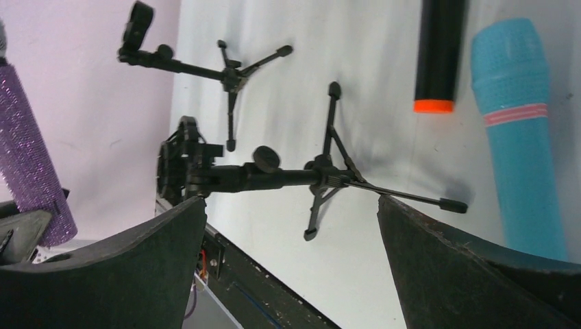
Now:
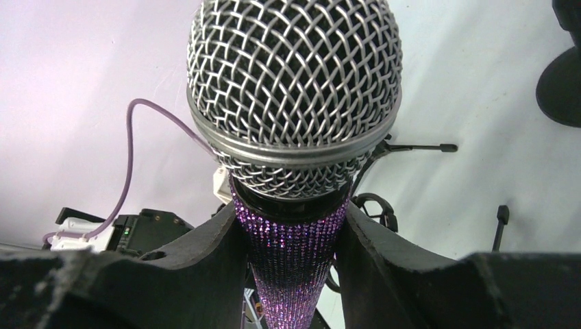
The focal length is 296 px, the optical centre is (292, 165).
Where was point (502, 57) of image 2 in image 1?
out of view
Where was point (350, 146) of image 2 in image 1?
moved
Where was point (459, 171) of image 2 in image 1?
[299, 68]
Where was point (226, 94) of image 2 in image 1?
moved
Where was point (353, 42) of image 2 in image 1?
moved
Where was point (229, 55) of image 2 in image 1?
moved
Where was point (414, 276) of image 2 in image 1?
on the gripper
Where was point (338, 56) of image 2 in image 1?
moved
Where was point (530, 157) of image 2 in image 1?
[342, 29]
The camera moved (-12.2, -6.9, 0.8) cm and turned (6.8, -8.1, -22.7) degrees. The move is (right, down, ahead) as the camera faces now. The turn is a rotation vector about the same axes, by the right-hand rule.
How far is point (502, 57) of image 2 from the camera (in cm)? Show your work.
Same point in image 1: out of view, so can't triangulate
Estimated depth ~ 41.7 cm
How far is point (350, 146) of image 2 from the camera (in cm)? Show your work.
Same point in image 1: it moved, so can't triangulate
Estimated depth ~ 7.0 cm
